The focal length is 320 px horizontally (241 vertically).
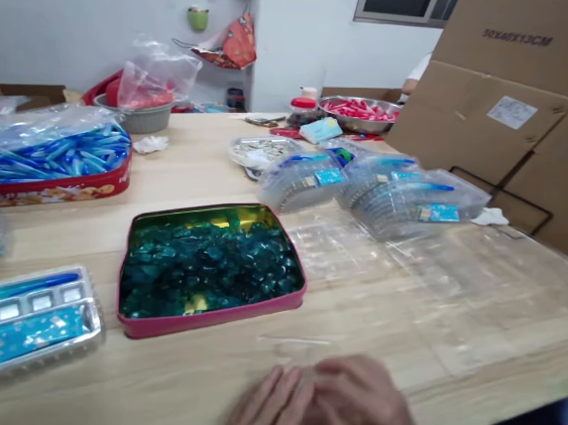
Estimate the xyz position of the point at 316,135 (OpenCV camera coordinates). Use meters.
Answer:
(0.103, -0.319, 0.949)

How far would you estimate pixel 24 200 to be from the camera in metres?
0.61

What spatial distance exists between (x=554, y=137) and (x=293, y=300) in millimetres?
621

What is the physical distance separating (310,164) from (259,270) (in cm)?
28.7

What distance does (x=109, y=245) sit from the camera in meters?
0.55

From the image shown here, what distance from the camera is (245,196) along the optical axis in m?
0.70

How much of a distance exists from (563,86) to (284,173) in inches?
21.77

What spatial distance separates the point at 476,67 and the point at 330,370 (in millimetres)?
818

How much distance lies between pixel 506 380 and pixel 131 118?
1.02 metres

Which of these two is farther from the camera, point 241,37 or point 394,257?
point 241,37

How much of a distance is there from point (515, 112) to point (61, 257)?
36.33 inches

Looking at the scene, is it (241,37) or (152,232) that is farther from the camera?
(241,37)

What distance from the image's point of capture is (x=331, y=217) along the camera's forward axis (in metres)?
0.66

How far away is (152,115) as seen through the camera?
897mm

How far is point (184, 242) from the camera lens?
20.25 inches

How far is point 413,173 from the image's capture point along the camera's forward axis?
68.3 cm

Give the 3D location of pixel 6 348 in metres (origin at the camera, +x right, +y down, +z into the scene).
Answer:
(-0.269, 0.171, 0.331)

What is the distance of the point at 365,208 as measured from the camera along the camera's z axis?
0.64 metres

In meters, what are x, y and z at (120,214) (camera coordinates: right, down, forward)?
(-0.326, 0.004, 0.627)

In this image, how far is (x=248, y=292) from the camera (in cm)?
45.5
